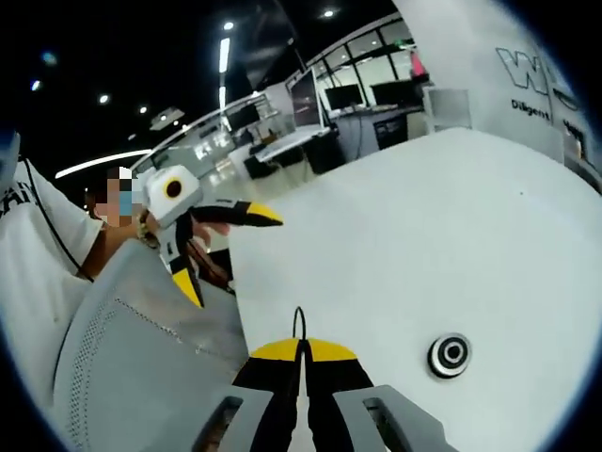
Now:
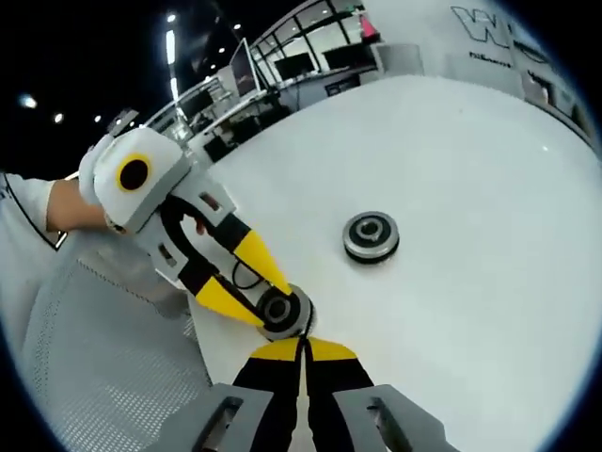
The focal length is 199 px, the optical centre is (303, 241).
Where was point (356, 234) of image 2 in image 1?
[443, 356]
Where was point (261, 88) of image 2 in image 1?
[325, 124]
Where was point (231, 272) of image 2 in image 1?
hidden
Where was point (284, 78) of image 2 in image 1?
[333, 108]
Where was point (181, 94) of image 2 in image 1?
[227, 104]
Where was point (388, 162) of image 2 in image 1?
[465, 265]
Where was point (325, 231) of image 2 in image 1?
[411, 339]
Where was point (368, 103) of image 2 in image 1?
[434, 167]
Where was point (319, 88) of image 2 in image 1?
[368, 124]
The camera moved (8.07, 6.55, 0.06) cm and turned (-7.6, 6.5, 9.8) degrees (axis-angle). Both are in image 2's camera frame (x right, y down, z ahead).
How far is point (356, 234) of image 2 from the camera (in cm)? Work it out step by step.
Same point in image 1: (443, 356)
Lens distortion: too large to triangulate
Estimated depth ≈ 14.0 cm
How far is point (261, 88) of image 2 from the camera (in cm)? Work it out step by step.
Same point in image 1: (325, 124)
Lens distortion: too large to triangulate
Estimated depth ≈ 54.0 cm
